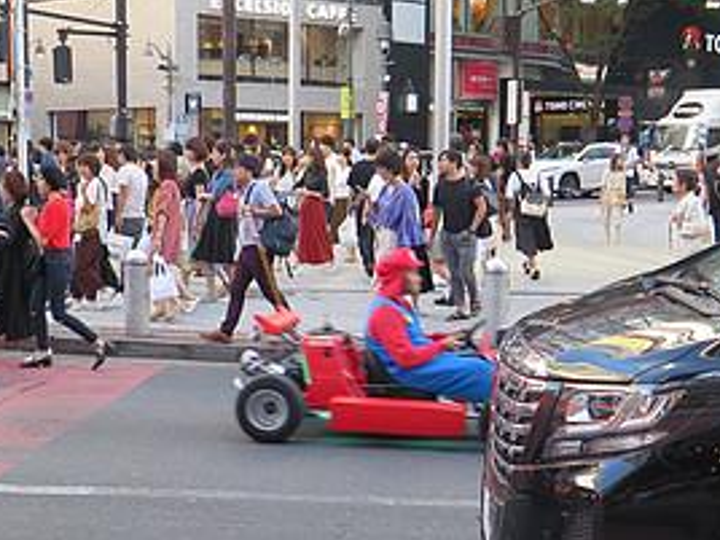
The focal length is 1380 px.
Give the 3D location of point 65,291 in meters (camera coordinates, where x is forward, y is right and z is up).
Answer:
(11.64, -2.50, -0.18)

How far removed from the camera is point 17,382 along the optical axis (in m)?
10.3

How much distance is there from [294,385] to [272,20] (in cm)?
4825

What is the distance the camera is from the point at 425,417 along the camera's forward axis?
779 cm

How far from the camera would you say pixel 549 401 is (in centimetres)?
391

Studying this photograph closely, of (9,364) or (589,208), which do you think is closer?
(9,364)

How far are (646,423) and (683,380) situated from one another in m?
0.15

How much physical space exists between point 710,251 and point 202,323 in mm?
8670

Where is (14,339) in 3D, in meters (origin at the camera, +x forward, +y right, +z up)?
(11.13, -2.81, -0.57)

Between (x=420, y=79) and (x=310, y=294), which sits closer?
(x=310, y=294)

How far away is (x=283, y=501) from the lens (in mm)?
6710

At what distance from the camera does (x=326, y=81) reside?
56887 mm

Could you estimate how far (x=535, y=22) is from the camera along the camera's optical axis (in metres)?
62.8

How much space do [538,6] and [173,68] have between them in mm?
15750

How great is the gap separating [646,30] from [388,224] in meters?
51.7

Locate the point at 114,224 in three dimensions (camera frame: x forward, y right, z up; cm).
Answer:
(1587, -284, 52)

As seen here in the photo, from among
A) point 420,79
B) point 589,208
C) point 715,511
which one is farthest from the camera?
point 420,79

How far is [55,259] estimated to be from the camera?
451 inches

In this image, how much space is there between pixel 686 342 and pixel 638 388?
235mm

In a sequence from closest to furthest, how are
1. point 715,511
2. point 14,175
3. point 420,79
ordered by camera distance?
1. point 715,511
2. point 14,175
3. point 420,79

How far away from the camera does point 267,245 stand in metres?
13.0

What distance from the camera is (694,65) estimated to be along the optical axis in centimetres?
6635

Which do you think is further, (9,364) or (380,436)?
(9,364)
